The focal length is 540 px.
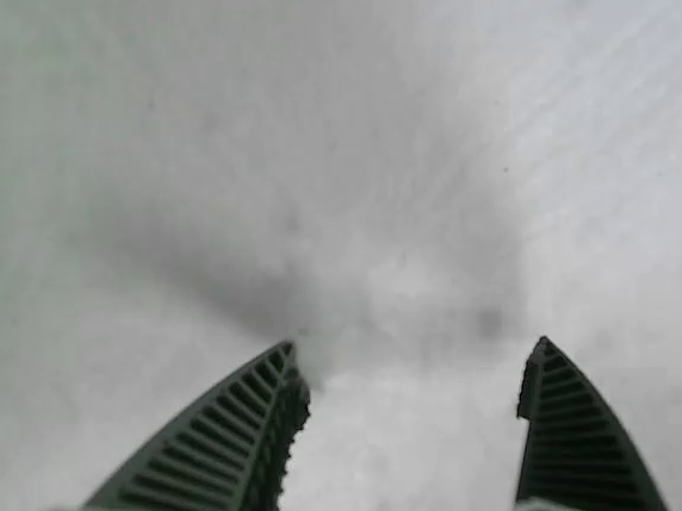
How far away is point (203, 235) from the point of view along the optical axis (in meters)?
0.127

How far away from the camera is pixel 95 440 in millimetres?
143

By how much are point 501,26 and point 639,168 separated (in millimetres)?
47

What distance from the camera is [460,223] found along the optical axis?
13.0 centimetres

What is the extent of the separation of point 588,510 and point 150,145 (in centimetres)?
10.8

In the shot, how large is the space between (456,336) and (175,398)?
74mm

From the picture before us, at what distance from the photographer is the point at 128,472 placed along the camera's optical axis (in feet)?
0.274

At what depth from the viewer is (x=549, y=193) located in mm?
129

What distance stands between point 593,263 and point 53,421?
143 mm

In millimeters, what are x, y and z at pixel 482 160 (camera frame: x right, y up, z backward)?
(33, 22, -126)

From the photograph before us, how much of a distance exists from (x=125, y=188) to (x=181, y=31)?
0.037 m

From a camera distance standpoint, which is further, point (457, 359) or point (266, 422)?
point (457, 359)

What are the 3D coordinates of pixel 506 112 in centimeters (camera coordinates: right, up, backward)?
(3.7, 3.2, -12.3)

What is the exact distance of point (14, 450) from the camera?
143mm

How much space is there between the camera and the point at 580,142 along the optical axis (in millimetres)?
125

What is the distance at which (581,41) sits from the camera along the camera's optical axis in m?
0.119

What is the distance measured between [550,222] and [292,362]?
7.0 centimetres

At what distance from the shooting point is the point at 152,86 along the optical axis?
117 millimetres

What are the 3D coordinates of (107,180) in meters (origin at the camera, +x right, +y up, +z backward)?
(-0.053, 0.017, -0.123)

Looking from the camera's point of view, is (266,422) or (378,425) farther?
(378,425)
